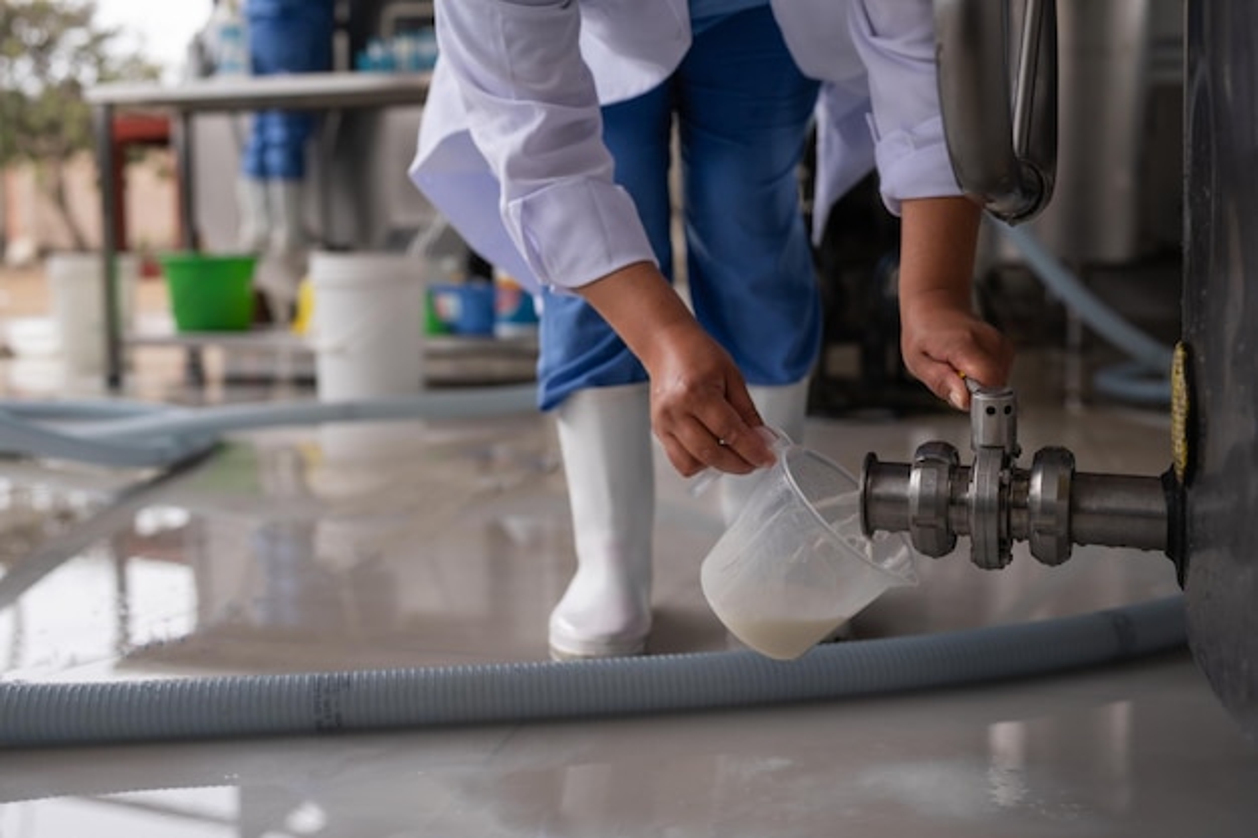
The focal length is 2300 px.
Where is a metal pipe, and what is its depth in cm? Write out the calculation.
Position in the image: (1017, 509)
Edge pixels: (865, 501), (1166, 513)
Apparent span = √((1166 - 865)² + (513 - 501)²) = 301 px
Actual span ≈ 27.8 cm
Distance from the camera = focal length · actual span / apparent span = 2300 · 27.8 / 301 = 212.4 cm
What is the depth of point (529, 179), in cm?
218.1
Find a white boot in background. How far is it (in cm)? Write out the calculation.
Position in the image: (607, 523)
Edge pixels: (603, 656), (611, 388)
Apparent span = √((611 - 603)² + (656 - 388)²) = 268 px
Actual span ≈ 29.3 cm
Distance from the camera = focal length · actual span / apparent span = 2300 · 29.3 / 268 = 251.5 cm
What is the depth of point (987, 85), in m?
1.995
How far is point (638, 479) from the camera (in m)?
2.537
